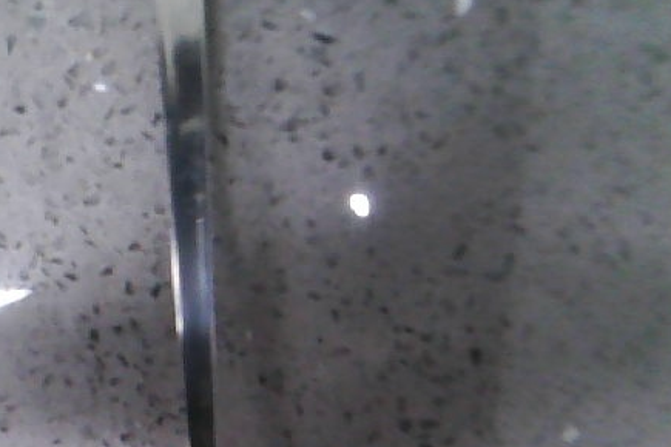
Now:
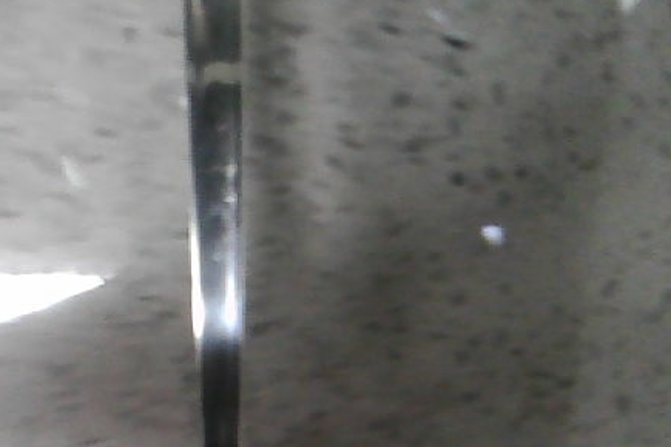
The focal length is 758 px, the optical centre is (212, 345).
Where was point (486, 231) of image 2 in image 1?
[354, 201]
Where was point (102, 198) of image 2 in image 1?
[18, 166]
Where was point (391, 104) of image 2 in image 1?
[271, 89]
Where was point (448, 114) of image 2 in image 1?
[319, 99]
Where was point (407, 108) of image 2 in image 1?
[285, 93]
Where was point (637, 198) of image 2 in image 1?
[479, 173]
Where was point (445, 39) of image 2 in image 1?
[315, 34]
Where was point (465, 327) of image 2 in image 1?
[339, 285]
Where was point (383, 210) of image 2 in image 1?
[266, 181]
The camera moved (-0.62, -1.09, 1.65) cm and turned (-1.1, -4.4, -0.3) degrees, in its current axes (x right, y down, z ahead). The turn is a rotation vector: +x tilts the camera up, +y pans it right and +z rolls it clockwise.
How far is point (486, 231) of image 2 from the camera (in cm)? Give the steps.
In image 1: (354, 201)
Lens distortion: small
Corrected for the turn = (354, 201) rotated by (1.1, 4.4, 0.3) degrees = (417, 184)
Shift in x = 417 - 486 = -69 px
Pixels from centre = 417 - 212 = 205 px
Depth = (focal length * move right - pixels from centre * move ahead) / shift = (758 * (-0.62) - 205 * 1.65) / (-69) = (-469.96 - 338.25) / (-69) = -808.21 / (-69) = 11.7 cm
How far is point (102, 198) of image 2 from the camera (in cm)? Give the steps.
In image 1: (18, 166)
Lens distortion: small
Corrected for the turn = (18, 166) rotated by (1.1, 4.4, 0.3) degrees = (79, 153)
Shift in y = 153 - 198 = -45 px
Pixels from centre = 153 - 345 = -192 px
Depth = (focal length * move down - pixels from centre * move ahead) / shift = (758 * (-1.09) - (-192) * 1.65) / (-45) = (-826.22 - (-316.8)) / (-45) = -509.42 / (-45) = 11.3 cm
